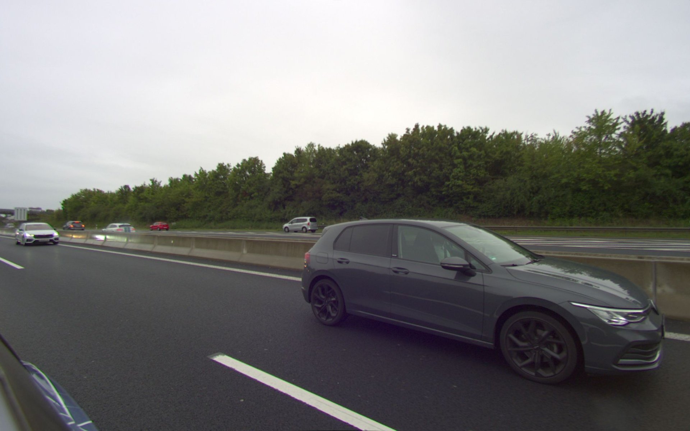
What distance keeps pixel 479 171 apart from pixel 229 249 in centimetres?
3420

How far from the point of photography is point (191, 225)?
66.4 meters

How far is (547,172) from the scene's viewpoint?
37.0 meters

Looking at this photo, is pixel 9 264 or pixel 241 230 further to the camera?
pixel 241 230

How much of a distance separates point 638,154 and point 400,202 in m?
24.0

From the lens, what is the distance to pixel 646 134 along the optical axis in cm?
3511

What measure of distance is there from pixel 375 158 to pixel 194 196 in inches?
1471

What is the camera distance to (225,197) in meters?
66.5

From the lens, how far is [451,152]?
42.1 meters

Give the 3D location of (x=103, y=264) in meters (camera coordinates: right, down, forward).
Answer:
(-8.30, 1.73, 12.61)

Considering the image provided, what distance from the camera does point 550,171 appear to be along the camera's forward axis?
36.6 metres

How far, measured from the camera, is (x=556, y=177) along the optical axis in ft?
113

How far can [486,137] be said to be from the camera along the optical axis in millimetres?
44629

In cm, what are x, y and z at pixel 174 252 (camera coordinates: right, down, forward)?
(-697, 157, 1516)

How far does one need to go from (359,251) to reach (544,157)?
3833 centimetres

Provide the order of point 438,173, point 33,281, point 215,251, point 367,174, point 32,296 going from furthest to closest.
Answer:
point 367,174 → point 438,173 → point 215,251 → point 33,281 → point 32,296

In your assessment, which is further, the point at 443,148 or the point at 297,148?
the point at 297,148

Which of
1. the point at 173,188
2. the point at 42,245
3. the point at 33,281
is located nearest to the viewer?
the point at 33,281

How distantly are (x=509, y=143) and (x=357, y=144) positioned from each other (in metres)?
19.4

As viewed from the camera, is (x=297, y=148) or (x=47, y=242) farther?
(x=297, y=148)

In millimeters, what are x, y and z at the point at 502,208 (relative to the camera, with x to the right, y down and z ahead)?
(17171, -595, 37736)

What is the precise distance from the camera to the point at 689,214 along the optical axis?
29930 mm

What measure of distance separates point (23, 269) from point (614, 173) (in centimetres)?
4080
